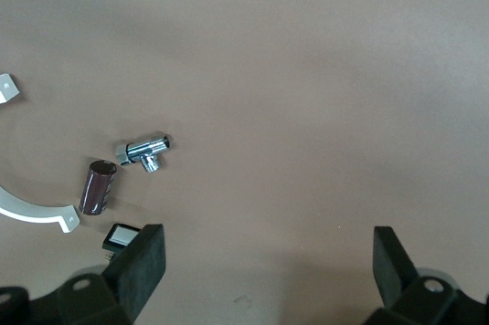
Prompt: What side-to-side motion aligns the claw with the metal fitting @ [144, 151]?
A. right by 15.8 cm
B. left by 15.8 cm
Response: B

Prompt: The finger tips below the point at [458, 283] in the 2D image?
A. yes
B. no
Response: B

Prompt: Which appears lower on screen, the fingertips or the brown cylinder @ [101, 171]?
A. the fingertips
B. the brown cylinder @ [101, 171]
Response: A

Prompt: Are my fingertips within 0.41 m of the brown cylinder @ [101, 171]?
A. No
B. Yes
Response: B

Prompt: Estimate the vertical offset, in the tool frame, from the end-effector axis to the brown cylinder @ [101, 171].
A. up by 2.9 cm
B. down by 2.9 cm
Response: B

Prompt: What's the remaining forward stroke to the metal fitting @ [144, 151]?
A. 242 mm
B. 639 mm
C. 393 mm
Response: A

